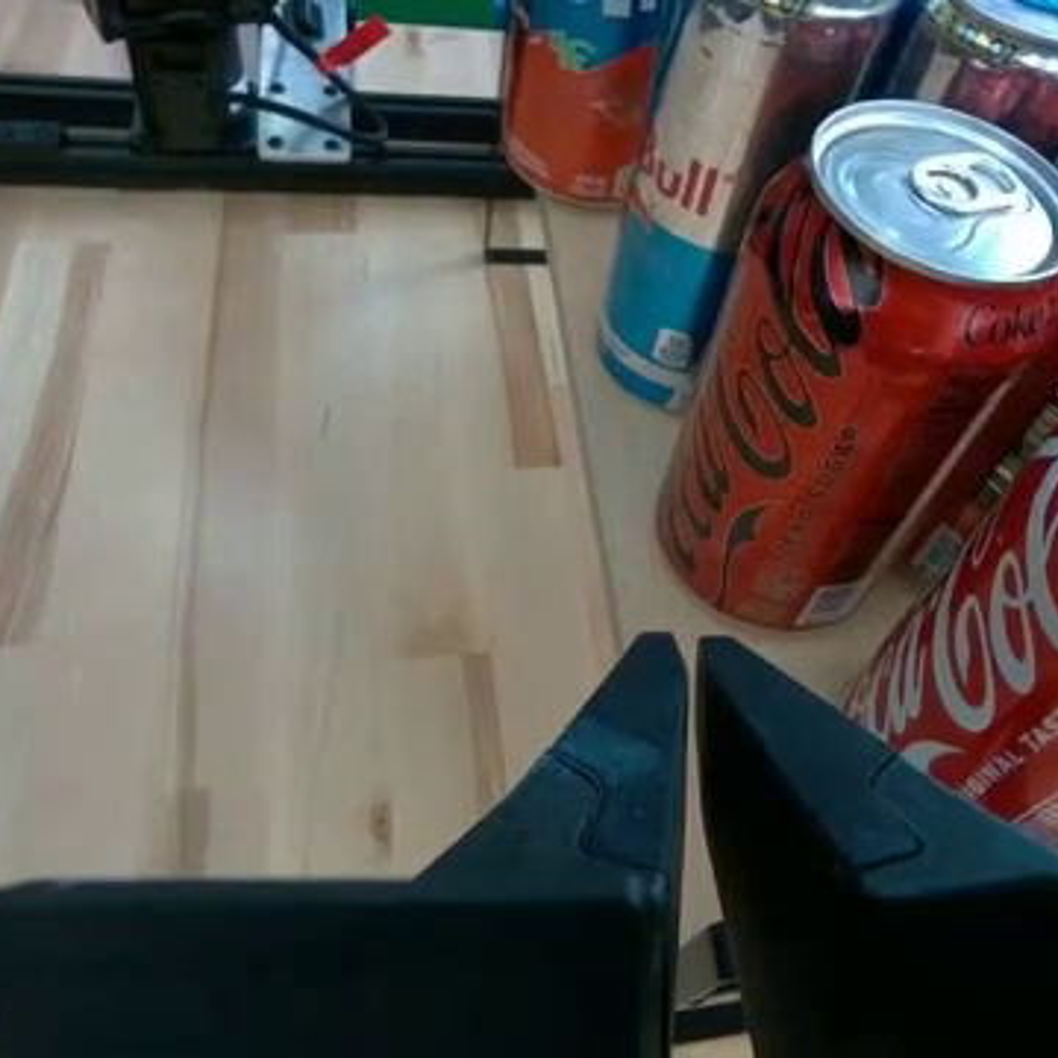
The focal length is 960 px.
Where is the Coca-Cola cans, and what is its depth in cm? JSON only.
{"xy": [889, 351], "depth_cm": 17.2}
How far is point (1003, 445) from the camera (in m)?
0.23
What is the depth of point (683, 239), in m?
0.25
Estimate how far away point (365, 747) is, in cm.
37.0
